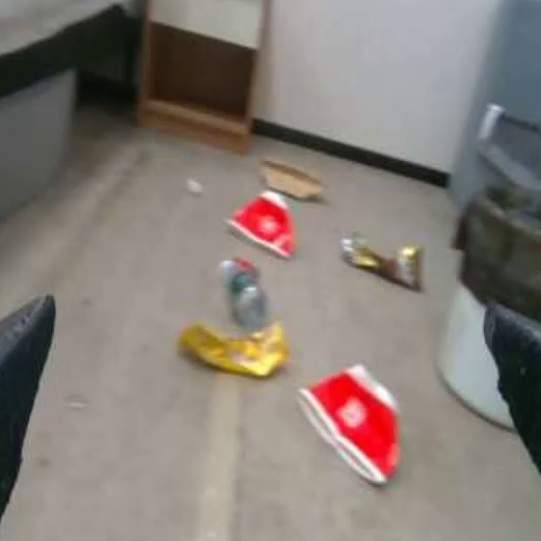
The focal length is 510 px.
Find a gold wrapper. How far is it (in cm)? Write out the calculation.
Pixel: (257, 355)
Edge pixels: (187, 352), (286, 349)
Span in the image = sqrt((286 - 187)**2 + (352 - 349)**2) = 99 px
Real span ~ 16.2 cm
Distance from the camera = focal length * real span / span in the image = 510 * 16.2 / 99 = 83.5 cm
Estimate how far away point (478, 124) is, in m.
1.773
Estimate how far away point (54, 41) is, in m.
1.129
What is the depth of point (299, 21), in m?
1.872
